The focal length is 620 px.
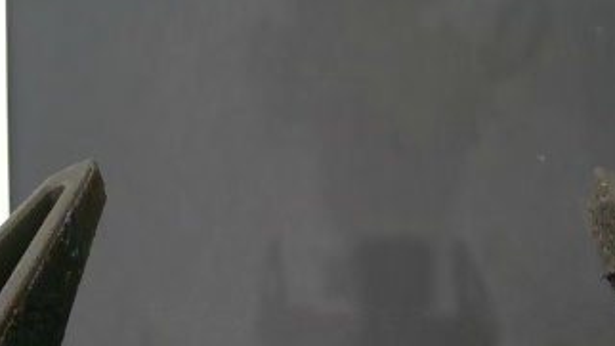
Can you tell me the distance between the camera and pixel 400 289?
0.353 m

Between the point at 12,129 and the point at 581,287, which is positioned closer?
the point at 581,287

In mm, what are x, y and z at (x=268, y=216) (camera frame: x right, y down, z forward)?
(-23, 26, 366)

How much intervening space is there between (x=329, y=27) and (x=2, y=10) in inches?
8.31

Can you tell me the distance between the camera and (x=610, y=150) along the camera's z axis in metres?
0.343

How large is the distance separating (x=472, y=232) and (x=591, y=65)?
0.112m

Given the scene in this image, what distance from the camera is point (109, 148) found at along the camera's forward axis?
1.247 ft

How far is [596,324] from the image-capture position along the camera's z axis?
1.107 ft

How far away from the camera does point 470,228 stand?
0.350 metres

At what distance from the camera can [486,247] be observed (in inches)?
13.71

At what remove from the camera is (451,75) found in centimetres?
35.7

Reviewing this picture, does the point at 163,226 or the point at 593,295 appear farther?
the point at 163,226

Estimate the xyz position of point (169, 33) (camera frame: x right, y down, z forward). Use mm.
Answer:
(-85, -85, 380)

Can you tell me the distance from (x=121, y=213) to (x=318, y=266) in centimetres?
12.5

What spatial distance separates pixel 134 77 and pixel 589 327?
0.300 metres

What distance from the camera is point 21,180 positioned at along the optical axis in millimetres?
387

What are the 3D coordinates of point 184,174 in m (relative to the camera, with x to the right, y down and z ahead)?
(-0.075, 0.001, 0.374)

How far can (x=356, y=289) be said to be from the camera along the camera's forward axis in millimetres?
356

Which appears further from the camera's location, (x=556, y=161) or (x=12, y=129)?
(x=12, y=129)

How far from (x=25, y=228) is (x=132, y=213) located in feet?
0.933

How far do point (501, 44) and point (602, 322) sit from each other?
16.3 cm
